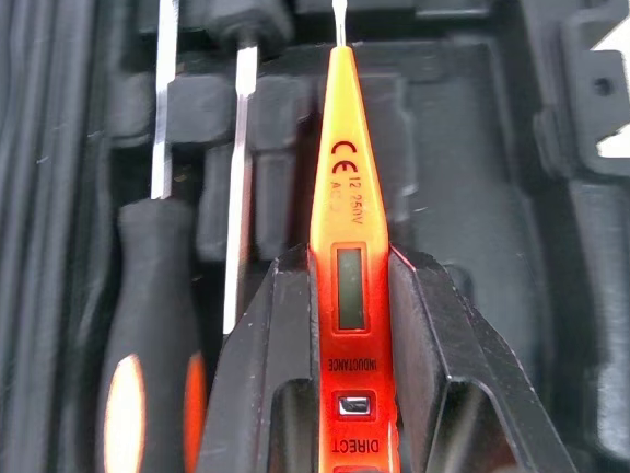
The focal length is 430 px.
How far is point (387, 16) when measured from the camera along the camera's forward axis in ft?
0.39

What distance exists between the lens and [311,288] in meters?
0.08

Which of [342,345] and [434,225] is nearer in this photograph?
[342,345]

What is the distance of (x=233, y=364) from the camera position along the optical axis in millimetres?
63

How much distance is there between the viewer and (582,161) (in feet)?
0.33

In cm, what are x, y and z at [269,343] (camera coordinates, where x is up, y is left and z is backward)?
(-1.6, 0.7, -6.4)

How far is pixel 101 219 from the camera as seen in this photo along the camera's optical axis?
10.5 cm

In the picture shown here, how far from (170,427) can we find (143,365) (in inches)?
0.59

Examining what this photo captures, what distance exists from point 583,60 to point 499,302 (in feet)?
0.21

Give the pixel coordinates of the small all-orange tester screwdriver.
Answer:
[346,169]

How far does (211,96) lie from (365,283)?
0.06 meters

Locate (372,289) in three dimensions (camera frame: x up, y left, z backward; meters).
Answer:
(-0.011, -0.012, -0.087)

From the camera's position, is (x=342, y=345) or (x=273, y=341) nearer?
(x=273, y=341)

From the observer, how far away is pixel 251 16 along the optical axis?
11.3cm

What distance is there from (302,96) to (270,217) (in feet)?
0.11

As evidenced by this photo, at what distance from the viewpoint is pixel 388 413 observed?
3.39 inches

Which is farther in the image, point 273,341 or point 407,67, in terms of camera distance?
point 407,67

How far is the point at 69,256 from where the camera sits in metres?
0.10
